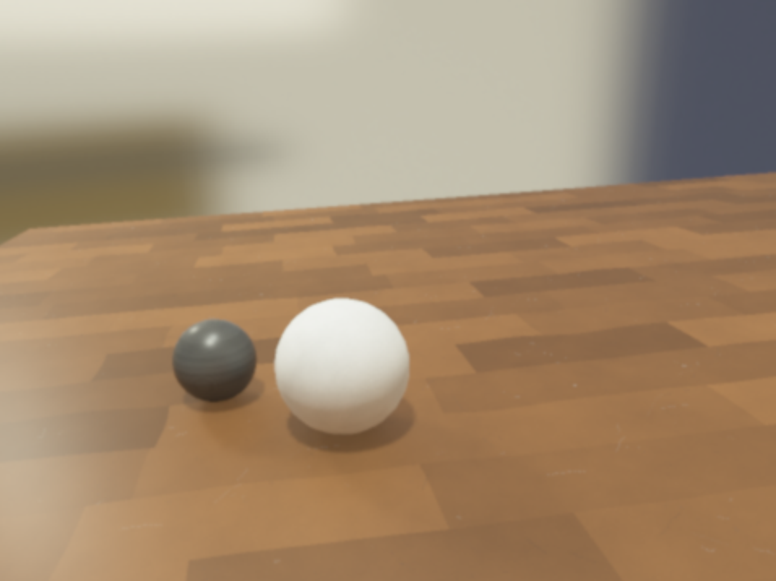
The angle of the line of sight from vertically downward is 72°.
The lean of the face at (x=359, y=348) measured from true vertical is 37°.
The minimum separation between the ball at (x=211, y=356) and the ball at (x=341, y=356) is 1 in.
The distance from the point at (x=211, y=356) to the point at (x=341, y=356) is 3 in.
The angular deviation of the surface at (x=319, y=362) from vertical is 27°.
